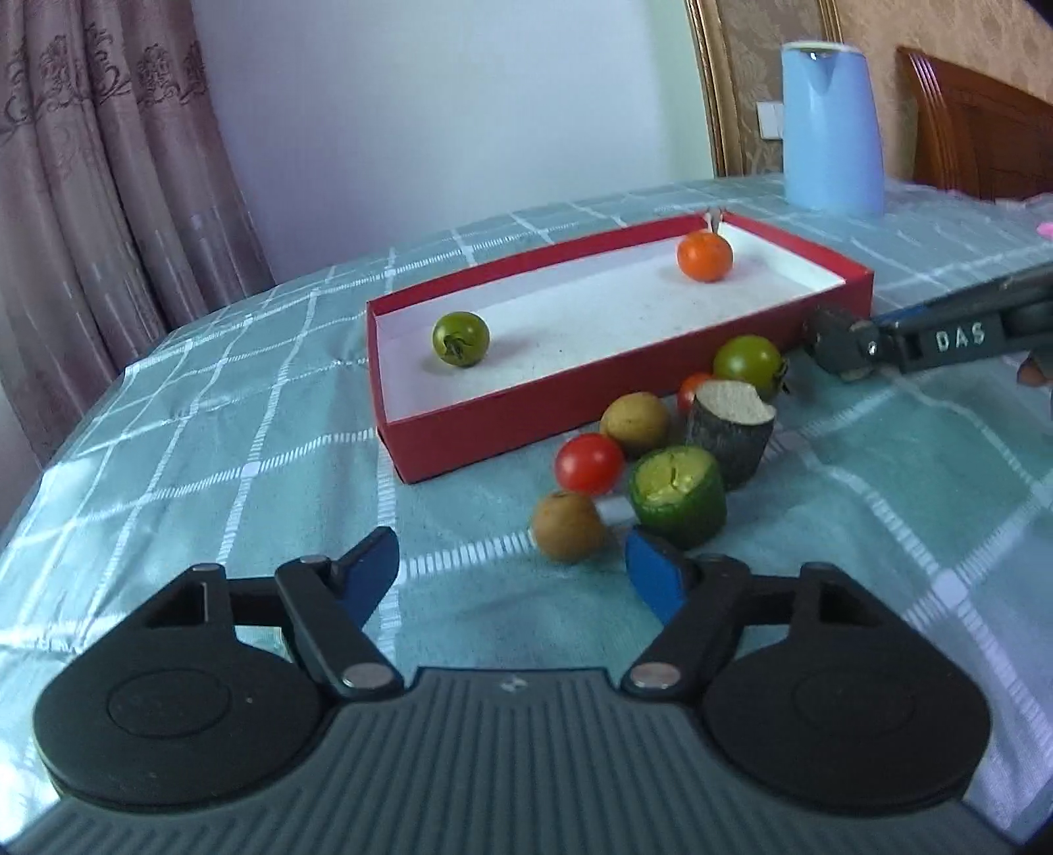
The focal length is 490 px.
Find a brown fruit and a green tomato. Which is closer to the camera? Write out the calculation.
Brown fruit: pixel (568, 529), depth ≈ 16.2 cm
Green tomato: pixel (459, 337), depth ≈ 29.3 cm
Depths: 16.2 < 29.3
Closer to the camera: brown fruit
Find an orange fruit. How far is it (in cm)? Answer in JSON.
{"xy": [703, 253], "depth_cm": 33.8}
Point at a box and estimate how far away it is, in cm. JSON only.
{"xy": [597, 319], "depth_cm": 33.0}
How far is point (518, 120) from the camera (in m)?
1.048
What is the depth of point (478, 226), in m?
0.666
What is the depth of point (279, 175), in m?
1.119
